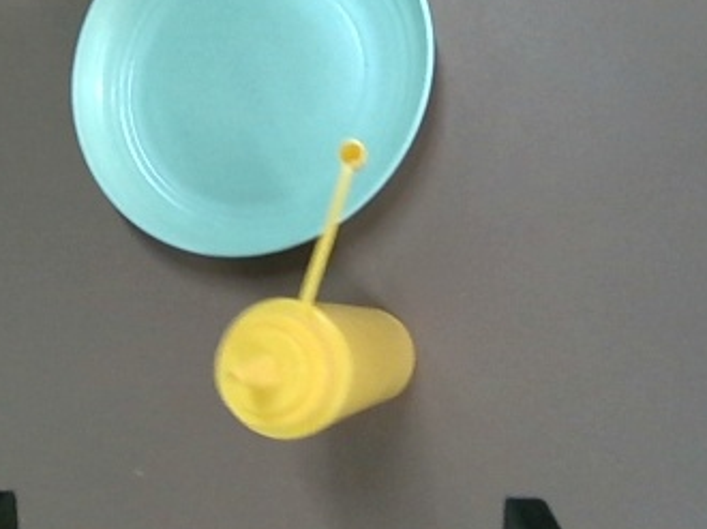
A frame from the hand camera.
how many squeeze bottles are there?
just one
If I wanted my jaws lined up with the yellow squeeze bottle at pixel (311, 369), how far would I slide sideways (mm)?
right by 8
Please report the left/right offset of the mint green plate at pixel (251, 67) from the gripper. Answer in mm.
left by 24
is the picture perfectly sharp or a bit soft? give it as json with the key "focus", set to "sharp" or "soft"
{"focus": "soft"}
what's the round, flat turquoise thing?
it's a plate.
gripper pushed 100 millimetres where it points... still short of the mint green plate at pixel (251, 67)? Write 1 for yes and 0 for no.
1
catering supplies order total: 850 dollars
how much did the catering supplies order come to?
the catering supplies order came to 850 dollars.
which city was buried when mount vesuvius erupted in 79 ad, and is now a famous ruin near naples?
that was pompeii.
